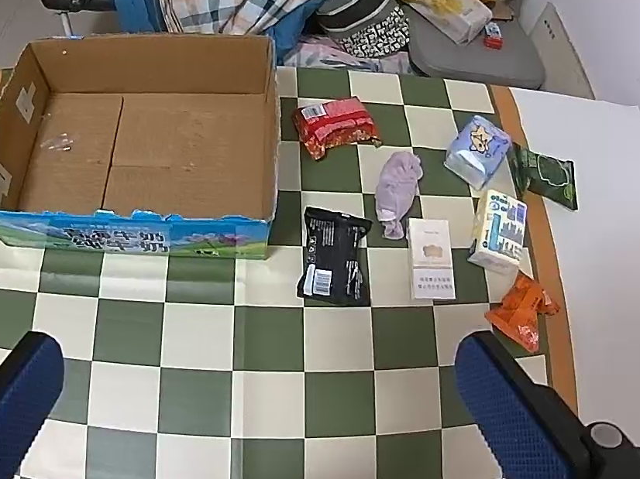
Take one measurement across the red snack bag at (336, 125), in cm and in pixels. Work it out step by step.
Physical size ≈ 10.0 cm
Opposite edges: (299, 136), (370, 116)
Size in pixels = √((370 − 299)² + (136 − 116)²) = 74 px
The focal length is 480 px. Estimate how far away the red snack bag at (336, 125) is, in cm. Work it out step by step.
Depth = focal length × physical size ÷ size in pixels = 480 × 10.0 ÷ 74 = 64.9 cm
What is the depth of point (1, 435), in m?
0.077
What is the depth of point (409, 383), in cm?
48.1
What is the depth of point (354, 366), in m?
0.491
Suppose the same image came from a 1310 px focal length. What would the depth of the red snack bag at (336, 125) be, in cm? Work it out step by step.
Depth = focal length × physical size ÷ size in pixels = 1310 × 10.0 ÷ 74 = 177.0 cm
